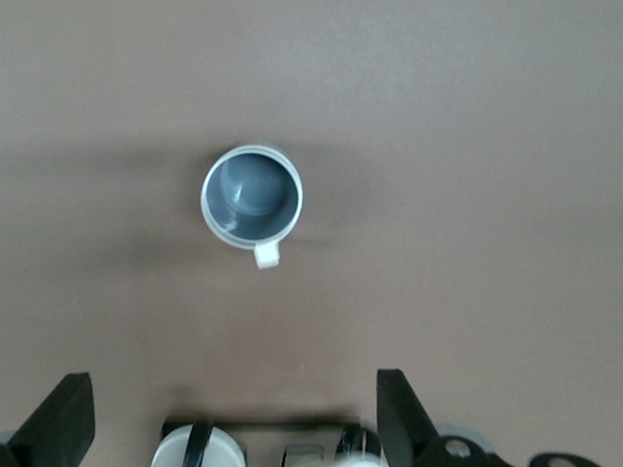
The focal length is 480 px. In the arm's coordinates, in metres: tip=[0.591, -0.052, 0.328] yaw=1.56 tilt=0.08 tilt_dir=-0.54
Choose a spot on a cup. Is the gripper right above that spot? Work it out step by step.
Cup: at (252, 194)
Spot straight below the gripper: (266, 202)
Error right in the picture ≈ -0.014 m
Error up in the picture ≈ 0.007 m
Picture right, in the arm's axes = (cos(yaw), sin(yaw)) = (cos(1.56), sin(1.56)) = (0.011, 1.000)
Picture up, in the arm's axes = (-sin(yaw), cos(yaw)) = (-1.000, 0.011)
Move = error right × picture right + error up × picture up = -0.014 × (0.011, 1.000) + 0.007 × (-1.000, 0.011) = (-0.007, -0.014) m
Goal = tip + move = (0.591, -0.052) + (-0.007, -0.014) = (0.584, -0.066) m
Length of the move = √((-0.007)² + (-0.014)²) = 0.016 m
Lined up (within 0.02 m)? 0.016 < 0.02, so yes
